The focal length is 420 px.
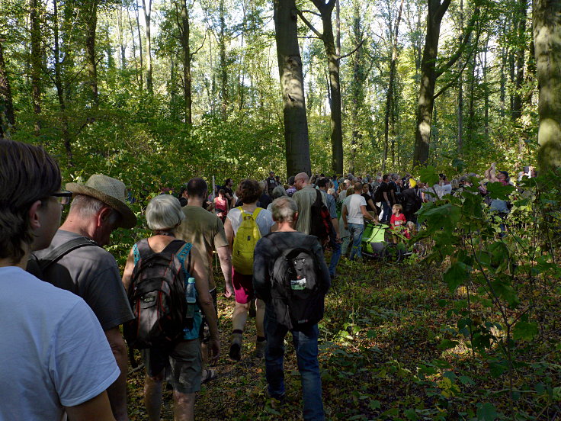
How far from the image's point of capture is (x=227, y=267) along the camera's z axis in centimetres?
470

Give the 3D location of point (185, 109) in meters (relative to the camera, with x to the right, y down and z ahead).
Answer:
(-5.15, -5.48, 22.95)

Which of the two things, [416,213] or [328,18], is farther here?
[328,18]

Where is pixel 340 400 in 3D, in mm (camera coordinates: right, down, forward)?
(556, 1759, 3928)

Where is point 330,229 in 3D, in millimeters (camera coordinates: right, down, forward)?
(837, 313, 7086)

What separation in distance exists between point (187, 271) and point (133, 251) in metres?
0.42

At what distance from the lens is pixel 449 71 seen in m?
17.0

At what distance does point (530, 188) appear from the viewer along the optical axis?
4.10m

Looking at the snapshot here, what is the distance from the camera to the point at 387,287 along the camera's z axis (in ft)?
24.6

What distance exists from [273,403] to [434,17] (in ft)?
52.8

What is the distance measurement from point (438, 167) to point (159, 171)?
4.04 meters

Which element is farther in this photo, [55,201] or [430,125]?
[430,125]

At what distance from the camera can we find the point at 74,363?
1.03 meters

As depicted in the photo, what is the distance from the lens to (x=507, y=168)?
1260cm

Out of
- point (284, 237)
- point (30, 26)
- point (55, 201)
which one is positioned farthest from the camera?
point (30, 26)

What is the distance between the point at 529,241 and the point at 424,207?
3.29 m

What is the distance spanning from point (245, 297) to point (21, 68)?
12.0 m

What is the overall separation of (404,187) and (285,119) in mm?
9238

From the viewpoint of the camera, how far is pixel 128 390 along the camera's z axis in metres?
4.29

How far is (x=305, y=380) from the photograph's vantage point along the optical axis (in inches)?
130

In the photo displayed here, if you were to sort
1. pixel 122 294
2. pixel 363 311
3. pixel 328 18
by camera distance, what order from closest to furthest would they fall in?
pixel 122 294 < pixel 363 311 < pixel 328 18

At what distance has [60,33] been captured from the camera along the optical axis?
40.9 feet

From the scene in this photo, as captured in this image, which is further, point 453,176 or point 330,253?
point 330,253
